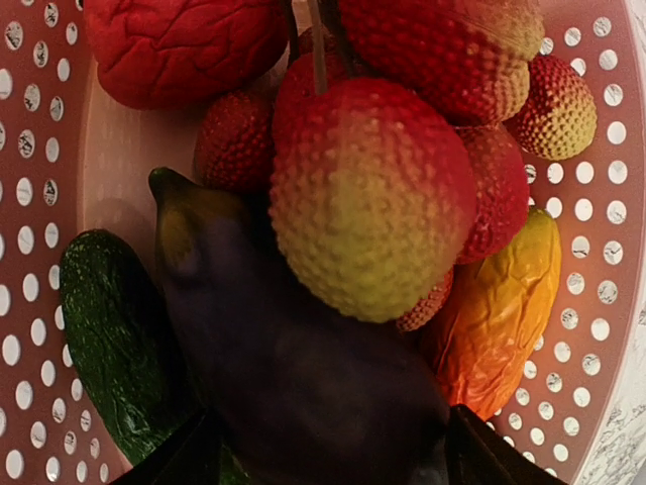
Tell me if the orange-red fruit seen at <495, 152> is on the right or left side of the gripper as shown in the photo. right
Looking at this photo, which direction (right or left) should the gripper shift to line up with the pink basket seen at <79, 154>? left
To get to the pink basket seen at <79, 154>, which way along the depth axis does the orange-red fruit seen at <495, 152> move, closer to the camera or farther from it? farther
For the gripper to avoid the orange-red fruit seen at <495, 152>, is the correct image-space direction down or up? down
